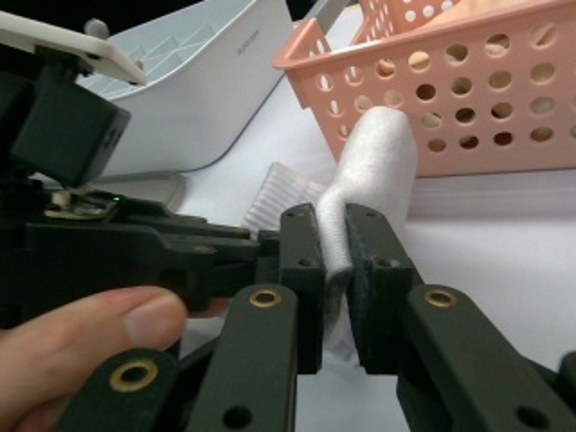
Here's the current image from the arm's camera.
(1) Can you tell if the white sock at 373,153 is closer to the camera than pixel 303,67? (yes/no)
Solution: Yes.
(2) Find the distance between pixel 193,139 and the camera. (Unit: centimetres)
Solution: Around 30 cm.
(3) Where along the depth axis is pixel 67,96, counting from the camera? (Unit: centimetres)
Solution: Maybe 13 cm.
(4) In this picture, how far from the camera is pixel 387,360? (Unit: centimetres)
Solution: 8 cm, roughly.
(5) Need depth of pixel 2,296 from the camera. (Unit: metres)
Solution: Somewhere near 0.10 m.
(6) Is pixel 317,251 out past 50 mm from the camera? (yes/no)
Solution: Yes.
